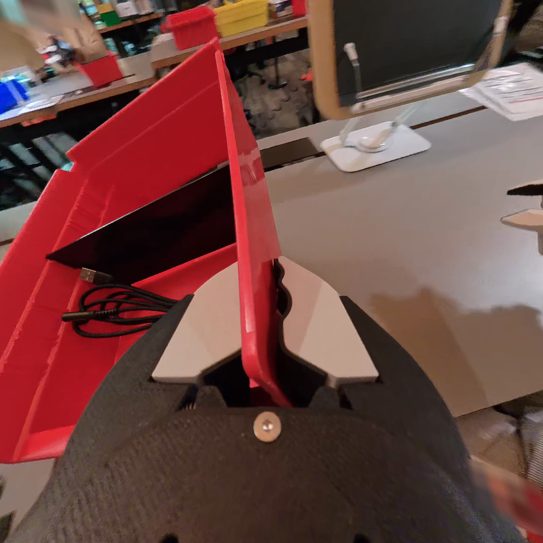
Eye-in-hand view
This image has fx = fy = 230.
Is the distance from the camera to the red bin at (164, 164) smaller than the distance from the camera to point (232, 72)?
Yes.

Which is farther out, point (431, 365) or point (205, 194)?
Point (431, 365).

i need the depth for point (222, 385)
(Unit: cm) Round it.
7 cm.

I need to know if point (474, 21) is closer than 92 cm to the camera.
Yes.

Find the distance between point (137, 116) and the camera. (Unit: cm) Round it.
23 cm.

